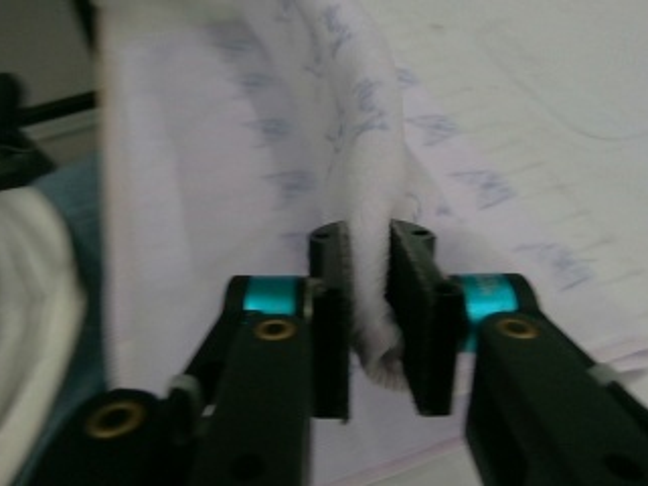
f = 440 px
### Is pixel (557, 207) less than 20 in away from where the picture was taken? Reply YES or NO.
YES

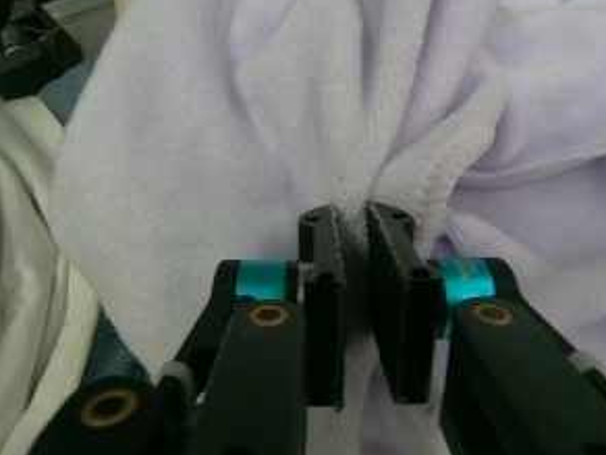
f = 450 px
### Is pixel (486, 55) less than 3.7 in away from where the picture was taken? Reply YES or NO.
NO

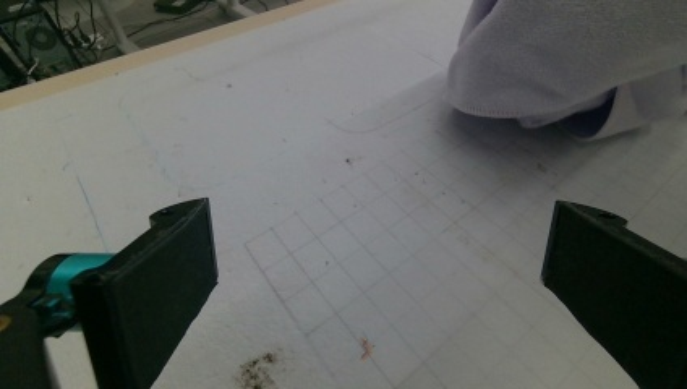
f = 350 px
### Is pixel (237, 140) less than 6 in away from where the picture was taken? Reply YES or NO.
NO

